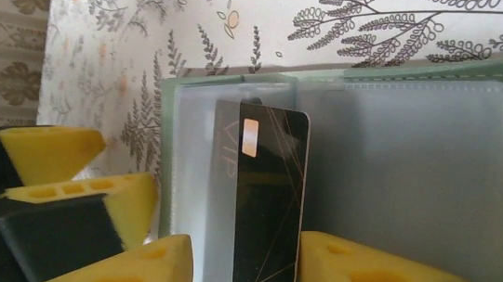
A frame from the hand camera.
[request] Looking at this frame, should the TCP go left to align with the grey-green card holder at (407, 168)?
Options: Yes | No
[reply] No
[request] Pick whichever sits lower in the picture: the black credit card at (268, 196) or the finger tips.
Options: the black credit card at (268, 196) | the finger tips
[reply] the finger tips
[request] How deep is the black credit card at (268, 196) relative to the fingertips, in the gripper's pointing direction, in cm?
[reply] 1.2 cm.
